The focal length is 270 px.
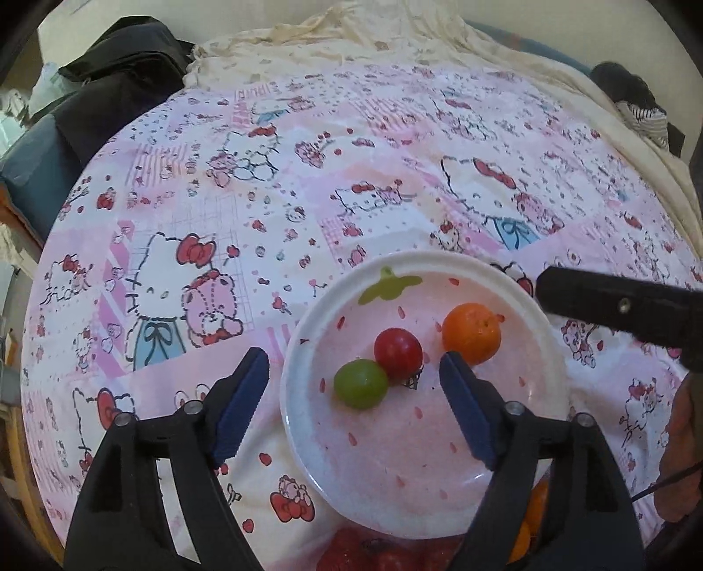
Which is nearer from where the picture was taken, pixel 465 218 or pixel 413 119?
pixel 465 218

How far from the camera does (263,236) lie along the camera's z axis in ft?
0.702

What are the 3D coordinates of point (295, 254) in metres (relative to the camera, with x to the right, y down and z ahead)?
(-0.045, -0.021, 0.204)

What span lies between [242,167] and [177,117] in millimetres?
246

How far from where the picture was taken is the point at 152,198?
229mm

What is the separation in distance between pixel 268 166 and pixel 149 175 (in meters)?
0.157

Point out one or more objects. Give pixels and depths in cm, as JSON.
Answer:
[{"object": "pink cartoon-print sheet", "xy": [308, 198], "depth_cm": 24.4}, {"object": "green grape", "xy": [361, 383], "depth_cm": 14.8}, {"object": "Hello Kitty cloth", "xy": [220, 211], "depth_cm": 22.9}]

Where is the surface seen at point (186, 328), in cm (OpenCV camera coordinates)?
(-11.5, 3.2, 16.0)

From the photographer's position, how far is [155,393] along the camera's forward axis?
5.45 inches

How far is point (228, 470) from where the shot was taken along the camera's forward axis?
12.6 centimetres

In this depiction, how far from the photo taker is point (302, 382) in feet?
0.494

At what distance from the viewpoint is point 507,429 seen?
0.206 ft

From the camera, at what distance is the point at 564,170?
28.7cm

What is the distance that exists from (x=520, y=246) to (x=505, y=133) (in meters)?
0.245

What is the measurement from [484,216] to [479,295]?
8.6cm

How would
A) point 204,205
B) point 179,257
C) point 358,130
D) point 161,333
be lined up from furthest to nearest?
point 358,130
point 204,205
point 179,257
point 161,333

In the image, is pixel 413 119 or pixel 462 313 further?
pixel 413 119

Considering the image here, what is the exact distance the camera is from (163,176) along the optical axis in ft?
0.809
